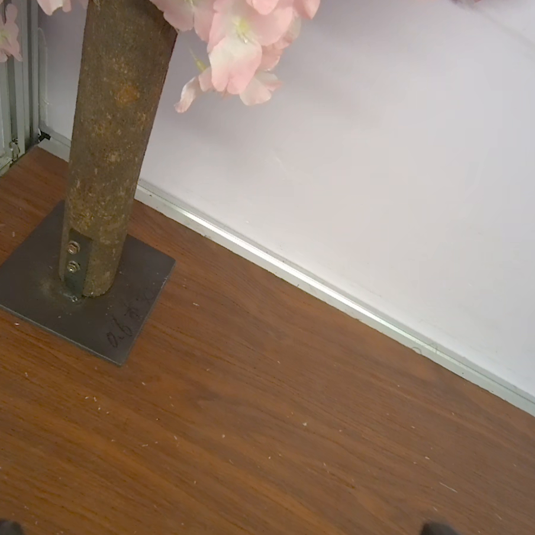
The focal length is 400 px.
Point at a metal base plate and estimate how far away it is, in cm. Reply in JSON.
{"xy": [97, 323], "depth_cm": 38.2}
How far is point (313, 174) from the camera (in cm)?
45.3
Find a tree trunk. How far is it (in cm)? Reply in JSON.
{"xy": [129, 34], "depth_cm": 21.3}
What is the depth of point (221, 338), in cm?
42.6
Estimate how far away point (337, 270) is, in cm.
52.9
